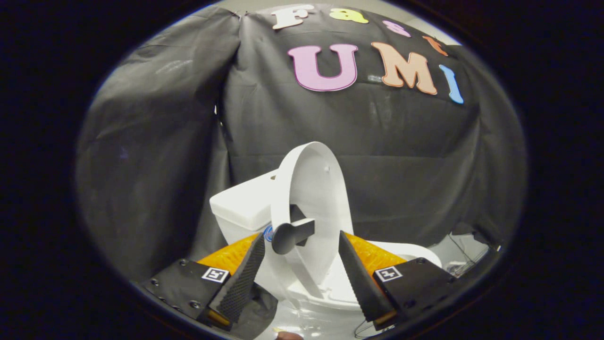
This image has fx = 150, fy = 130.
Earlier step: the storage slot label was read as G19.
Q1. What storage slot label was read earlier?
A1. G19

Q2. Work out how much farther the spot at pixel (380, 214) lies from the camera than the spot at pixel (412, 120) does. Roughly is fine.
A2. 15 cm

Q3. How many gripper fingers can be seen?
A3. Two

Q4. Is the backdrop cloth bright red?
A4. No, it's black.

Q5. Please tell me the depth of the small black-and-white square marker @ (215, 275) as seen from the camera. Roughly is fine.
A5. 6 cm

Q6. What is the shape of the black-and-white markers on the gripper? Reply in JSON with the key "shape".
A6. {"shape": "square"}

